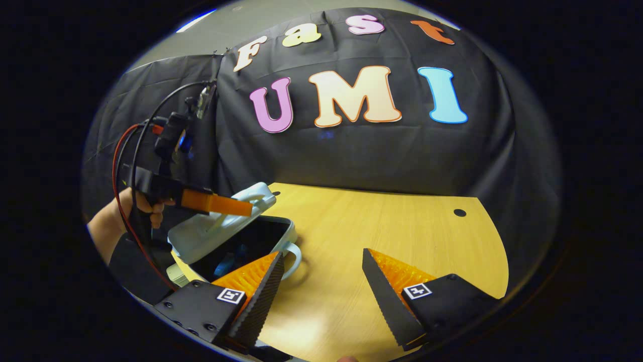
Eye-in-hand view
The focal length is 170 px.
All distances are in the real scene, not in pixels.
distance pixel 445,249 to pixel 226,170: 126.5 cm.
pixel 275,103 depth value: 70.3 cm.
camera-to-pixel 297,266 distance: 31.8 cm.
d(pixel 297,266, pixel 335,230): 22.2 cm.
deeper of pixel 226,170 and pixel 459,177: Pixel 226,170.
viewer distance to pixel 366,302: 24.7 cm.
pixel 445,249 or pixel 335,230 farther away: Pixel 335,230.
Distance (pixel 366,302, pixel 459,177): 69.3 cm.
